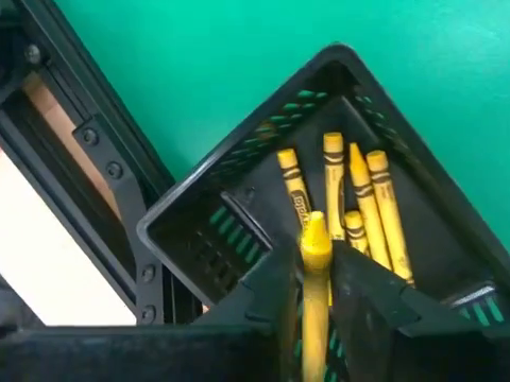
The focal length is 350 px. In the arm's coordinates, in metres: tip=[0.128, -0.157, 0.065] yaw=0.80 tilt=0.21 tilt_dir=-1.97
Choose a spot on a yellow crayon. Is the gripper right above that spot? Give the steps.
Yellow crayon: at (312, 255)
Spot straight below the gripper: (313, 254)
Error right in the picture ≈ 0.002 m
Error up in the picture ≈ 0.010 m
Picture right, in the arm's axes = (cos(yaw), sin(yaw)) = (cos(0.80), sin(0.80)) = (0.697, 0.717)
Picture up, in the arm's axes = (-sin(yaw), cos(yaw)) = (-0.717, 0.697)
Move = error right × picture right + error up × picture up = 0.002 × (0.697, 0.717) + 0.010 × (-0.717, 0.697) = (-0.006, 0.008) m
Target = tip + move = (0.128, -0.157) + (-0.006, 0.008) = (0.122, -0.149) m
Length of the move = √((-0.006)² + 0.008²) = 0.010 m
Lined up (within 0.02 m)? 0.010 < 0.02, so yes
